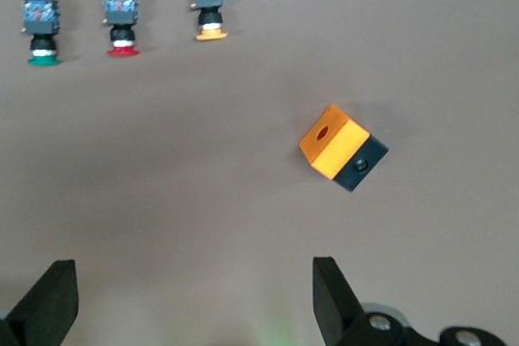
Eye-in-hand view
how far forward must the claw go to be level with the yellow button seen at (209, 2) Answer: About 12.9 in, forward only.
what sideways move puts the gripper in line with the orange box seen at (342, 147)? Answer: My estimate is 6.2 in to the right.
Seen from my wrist camera, is the yellow button seen at (209, 2) above or below my line, and how far? Answer: It's 6.3 in up.
fingertips to the orange box seen at (342, 147), forward component along the gripper's pointing direction only? Answer: 12.3 in along the approach axis.
